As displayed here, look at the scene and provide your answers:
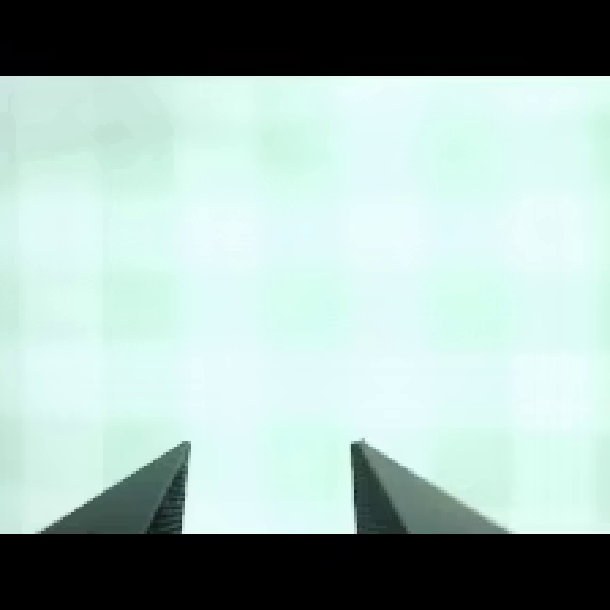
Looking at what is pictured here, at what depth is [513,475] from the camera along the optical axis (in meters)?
0.31

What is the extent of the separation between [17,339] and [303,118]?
189 mm

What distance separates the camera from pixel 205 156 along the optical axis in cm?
32.7

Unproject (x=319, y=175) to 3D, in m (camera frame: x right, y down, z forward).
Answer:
(0.029, -0.085, 0.326)

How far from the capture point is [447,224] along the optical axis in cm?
31.8

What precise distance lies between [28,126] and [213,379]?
0.556 feet

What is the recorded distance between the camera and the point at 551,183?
1.031 ft

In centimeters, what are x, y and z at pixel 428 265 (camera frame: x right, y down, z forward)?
(8.3, -3.7, 31.8)

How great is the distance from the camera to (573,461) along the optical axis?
1.029ft

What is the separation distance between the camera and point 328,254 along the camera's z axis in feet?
1.06

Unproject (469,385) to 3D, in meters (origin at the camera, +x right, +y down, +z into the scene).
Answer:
(0.103, 0.023, 0.315)

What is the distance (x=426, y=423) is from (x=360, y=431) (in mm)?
33

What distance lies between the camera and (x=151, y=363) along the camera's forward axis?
1.053ft

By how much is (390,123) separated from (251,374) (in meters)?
0.15

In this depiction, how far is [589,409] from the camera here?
313 millimetres

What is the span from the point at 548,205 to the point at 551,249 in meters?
0.02

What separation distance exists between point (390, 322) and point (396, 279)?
22 millimetres

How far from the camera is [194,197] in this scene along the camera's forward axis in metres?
0.33
